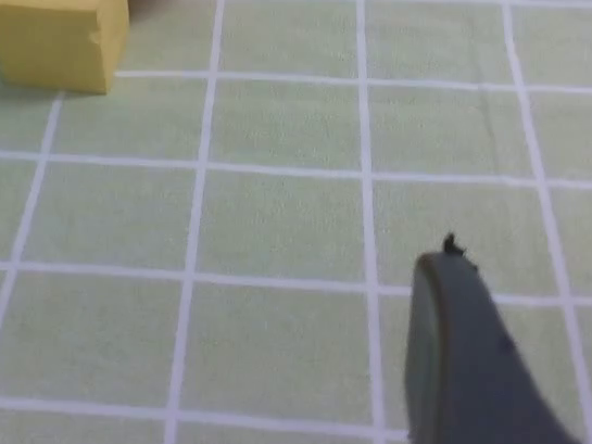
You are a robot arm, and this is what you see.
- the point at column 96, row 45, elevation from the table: 19mm
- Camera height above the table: 216mm
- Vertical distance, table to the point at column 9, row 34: 21mm
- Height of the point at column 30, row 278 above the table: 0mm
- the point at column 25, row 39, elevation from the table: 20mm
